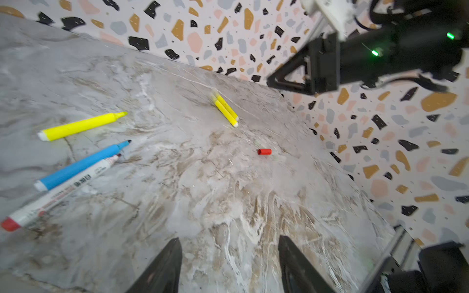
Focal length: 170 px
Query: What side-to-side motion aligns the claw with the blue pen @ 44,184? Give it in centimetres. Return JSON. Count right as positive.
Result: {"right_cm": -21.8}
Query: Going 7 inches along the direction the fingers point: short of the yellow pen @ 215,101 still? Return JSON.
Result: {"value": true}
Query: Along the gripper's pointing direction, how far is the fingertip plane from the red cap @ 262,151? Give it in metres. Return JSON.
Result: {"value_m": 0.332}
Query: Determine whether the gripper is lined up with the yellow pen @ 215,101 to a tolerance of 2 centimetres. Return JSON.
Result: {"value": false}
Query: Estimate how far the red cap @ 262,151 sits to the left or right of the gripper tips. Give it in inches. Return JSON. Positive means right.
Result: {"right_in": 3.4}
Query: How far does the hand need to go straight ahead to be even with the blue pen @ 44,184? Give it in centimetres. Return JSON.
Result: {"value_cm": 10.0}
